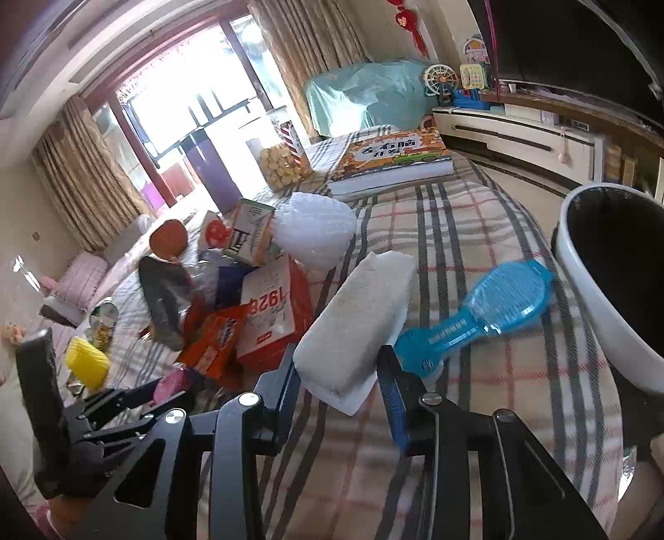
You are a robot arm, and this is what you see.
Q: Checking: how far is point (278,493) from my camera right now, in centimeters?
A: 10.6 centimeters
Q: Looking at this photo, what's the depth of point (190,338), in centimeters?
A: 15.3 centimeters
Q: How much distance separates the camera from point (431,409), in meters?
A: 0.070 meters
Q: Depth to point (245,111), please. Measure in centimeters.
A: 293.8 centimeters
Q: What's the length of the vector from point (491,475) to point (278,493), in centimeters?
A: 11.4 centimeters
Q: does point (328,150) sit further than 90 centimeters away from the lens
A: no
